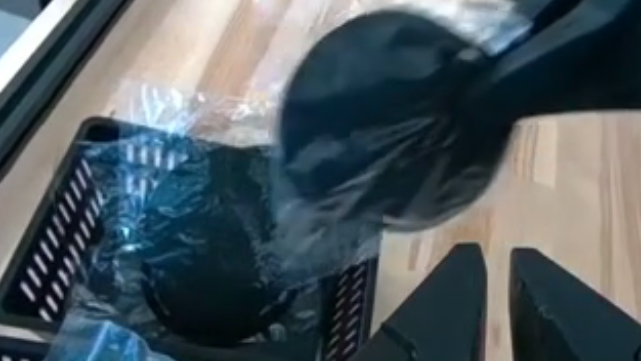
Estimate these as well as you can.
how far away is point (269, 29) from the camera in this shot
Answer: 19.6 inches
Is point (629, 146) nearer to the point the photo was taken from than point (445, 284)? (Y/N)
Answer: N
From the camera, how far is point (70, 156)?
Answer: 13.4 inches
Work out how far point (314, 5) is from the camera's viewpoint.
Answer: 20.6 inches
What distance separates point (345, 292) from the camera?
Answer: 13.6 inches
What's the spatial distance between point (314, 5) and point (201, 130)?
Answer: 8.9 inches
